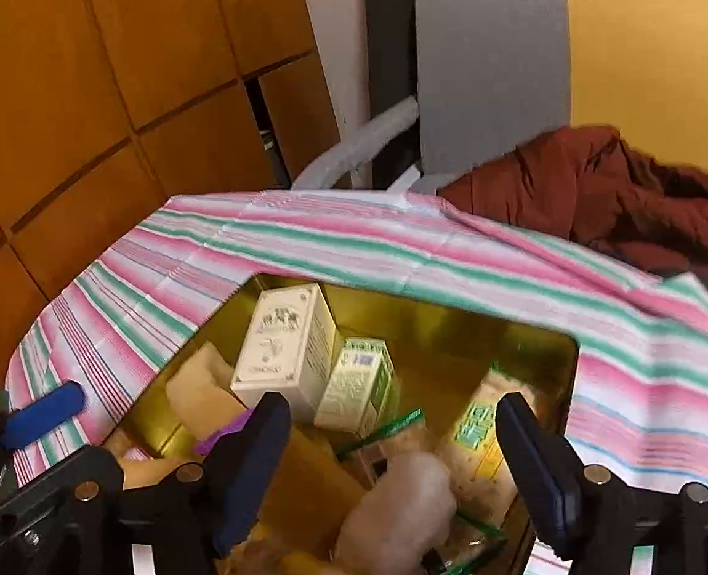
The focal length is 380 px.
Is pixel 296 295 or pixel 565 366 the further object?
pixel 296 295

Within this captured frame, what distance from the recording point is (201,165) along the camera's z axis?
0.924 m

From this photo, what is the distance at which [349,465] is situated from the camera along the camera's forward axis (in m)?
0.210

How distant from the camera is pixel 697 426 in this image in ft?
0.530

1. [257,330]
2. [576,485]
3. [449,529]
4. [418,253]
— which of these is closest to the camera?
[576,485]

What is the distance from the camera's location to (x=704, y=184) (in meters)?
0.301

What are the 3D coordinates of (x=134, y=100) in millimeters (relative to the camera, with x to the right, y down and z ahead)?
(-530, -438, 709)

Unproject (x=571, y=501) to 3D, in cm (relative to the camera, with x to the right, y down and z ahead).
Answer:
(4.4, 4.5, 6.0)

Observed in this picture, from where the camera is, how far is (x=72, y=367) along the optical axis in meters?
0.387

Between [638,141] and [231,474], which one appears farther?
[638,141]

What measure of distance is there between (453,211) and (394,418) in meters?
0.249

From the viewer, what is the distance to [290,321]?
10.65 inches

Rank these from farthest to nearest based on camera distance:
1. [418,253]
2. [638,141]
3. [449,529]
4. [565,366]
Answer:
[638,141]
[418,253]
[565,366]
[449,529]

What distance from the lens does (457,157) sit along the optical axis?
859mm

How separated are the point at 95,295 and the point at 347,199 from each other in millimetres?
435

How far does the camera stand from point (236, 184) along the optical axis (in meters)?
1.040

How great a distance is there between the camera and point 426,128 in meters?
0.872

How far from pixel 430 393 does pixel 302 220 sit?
30.9 cm

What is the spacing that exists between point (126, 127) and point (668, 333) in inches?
39.98

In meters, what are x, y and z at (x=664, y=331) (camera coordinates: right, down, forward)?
(0.248, 0.035, 0.228)

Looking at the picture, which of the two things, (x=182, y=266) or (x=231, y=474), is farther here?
(x=182, y=266)

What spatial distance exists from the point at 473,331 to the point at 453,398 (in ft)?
0.157

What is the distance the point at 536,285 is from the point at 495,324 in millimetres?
103
